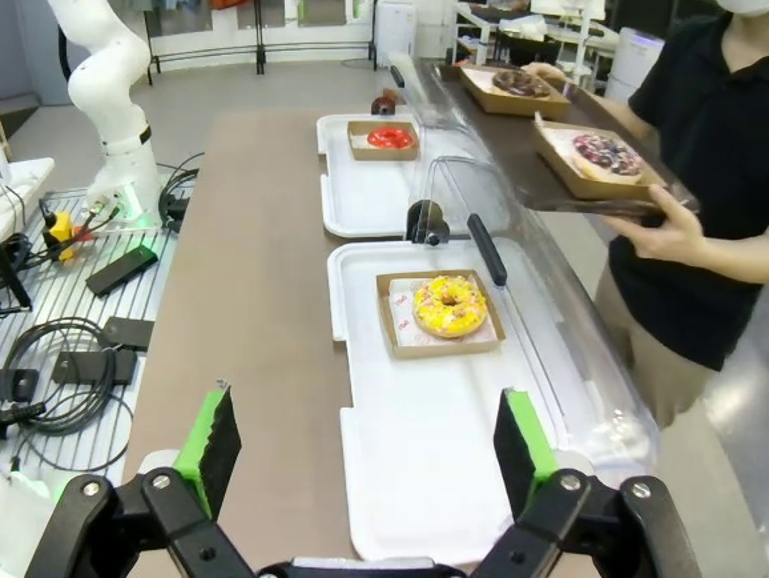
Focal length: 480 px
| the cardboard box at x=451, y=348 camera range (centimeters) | 57.0 |
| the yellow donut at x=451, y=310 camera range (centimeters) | 59.4 |
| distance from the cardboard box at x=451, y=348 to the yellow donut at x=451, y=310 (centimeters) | 5.0 |
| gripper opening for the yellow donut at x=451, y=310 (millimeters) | 93 |
